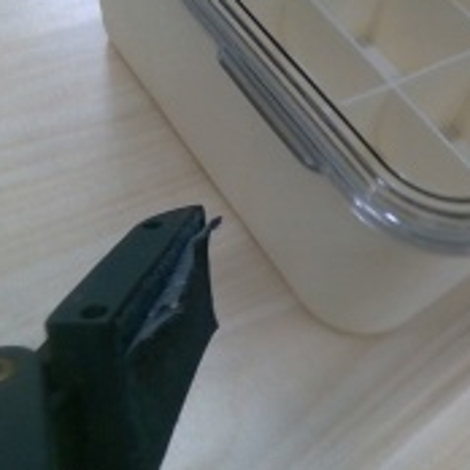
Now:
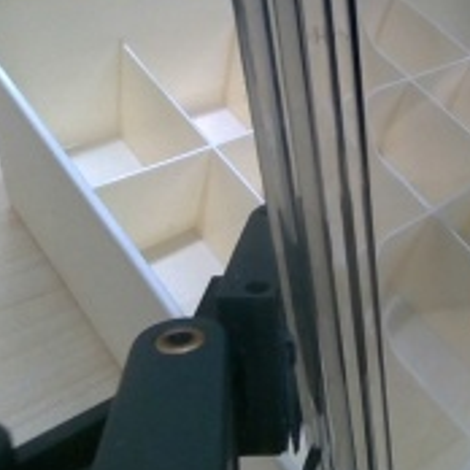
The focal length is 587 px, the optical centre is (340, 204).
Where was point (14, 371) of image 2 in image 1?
[117, 171]
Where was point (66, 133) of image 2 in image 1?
out of view
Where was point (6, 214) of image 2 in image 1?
[104, 49]
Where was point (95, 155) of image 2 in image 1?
hidden
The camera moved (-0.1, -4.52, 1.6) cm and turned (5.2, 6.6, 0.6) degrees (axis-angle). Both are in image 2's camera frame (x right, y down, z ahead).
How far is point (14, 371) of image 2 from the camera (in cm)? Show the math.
In image 1: (117, 171)
Lens distortion: small
Corrected for the turn = (117, 171) rotated by (-5.2, -6.6, -0.6) degrees = (36, 227)
Disparity in y = 227 - 371 = -144 px
Pixels from centre = 227 - 204 = 23 px
Depth = (focal length · move down - pixels from centre · move ahead) / disparity = (587 · (-4.52) - 23 · 1.6) / (-144) = (-2653.24 - 36.8) / (-144) = -2690.04 / (-144) = 18.7 cm
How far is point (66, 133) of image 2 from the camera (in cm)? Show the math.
In image 1: out of view, so can't triangulate
Depth ≈ 23.3 cm
